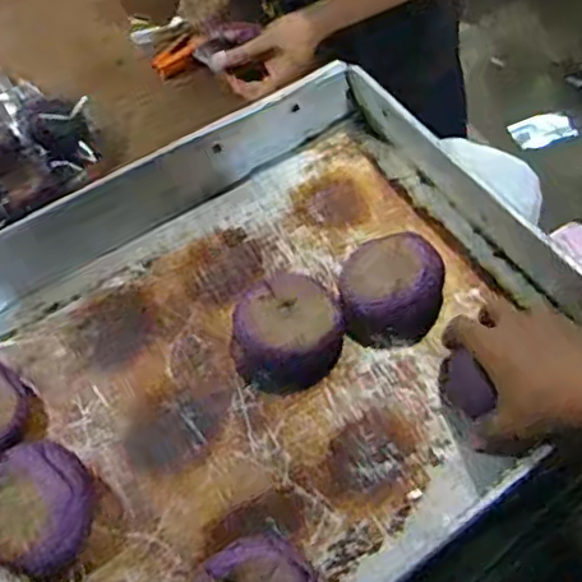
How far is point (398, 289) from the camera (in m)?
0.57
